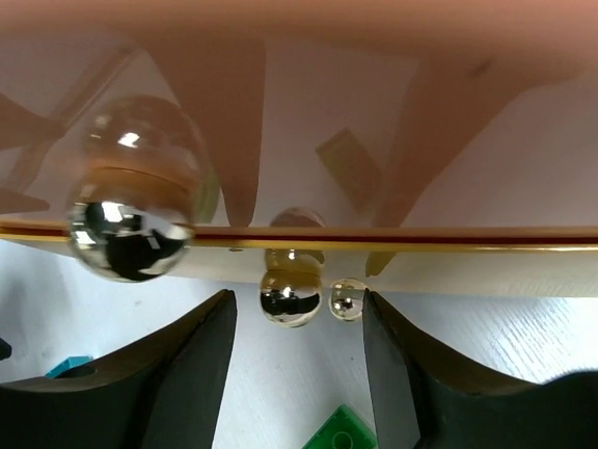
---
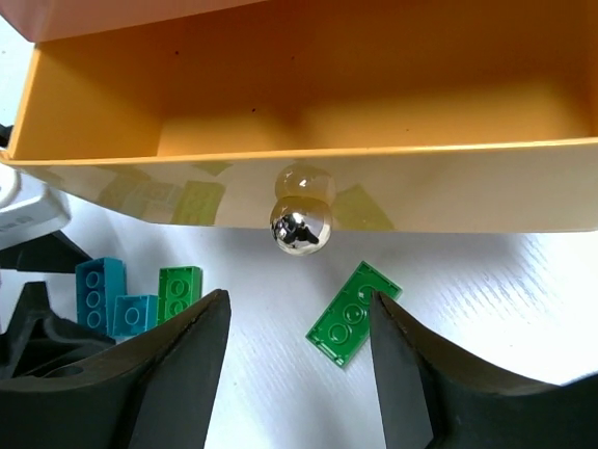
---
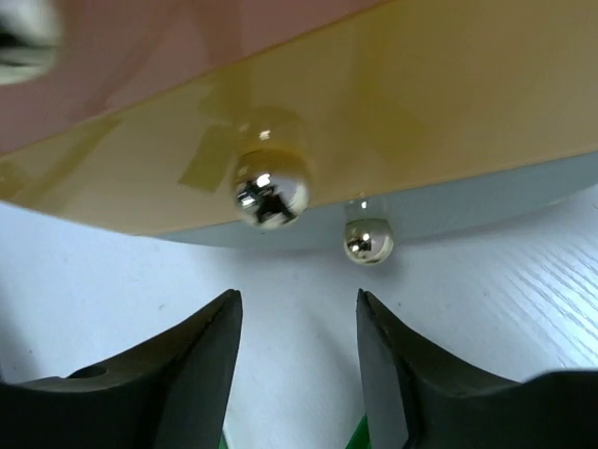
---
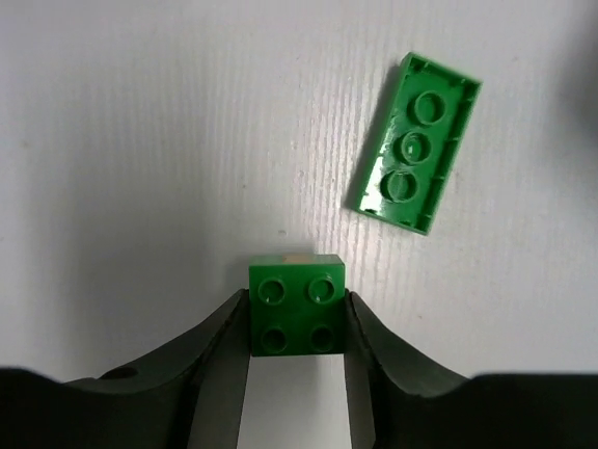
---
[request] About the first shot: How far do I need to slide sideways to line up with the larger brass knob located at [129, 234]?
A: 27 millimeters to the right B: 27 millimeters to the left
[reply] B
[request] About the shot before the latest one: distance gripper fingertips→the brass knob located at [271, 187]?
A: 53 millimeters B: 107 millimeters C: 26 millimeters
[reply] A
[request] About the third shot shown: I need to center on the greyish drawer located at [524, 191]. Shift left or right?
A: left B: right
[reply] B
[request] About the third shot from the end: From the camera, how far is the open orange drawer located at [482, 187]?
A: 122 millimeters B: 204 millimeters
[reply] A
